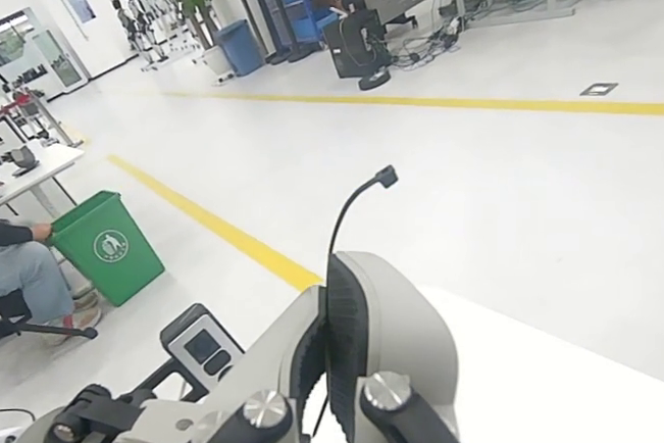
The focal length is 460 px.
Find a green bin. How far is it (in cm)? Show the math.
Pixel: (97, 236)
Edge pixels: (77, 205), (133, 294)
Size in pixels = √((133 - 77)² + (294 - 205)²) = 105 px
Physical size ≈ 49.8 cm
Distance from the camera = focal length × physical size / size in pixels = 460 × 49.8 / 105 = 218.2 cm
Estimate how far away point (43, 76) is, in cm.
602.8
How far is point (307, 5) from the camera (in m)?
4.370
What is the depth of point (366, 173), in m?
2.392
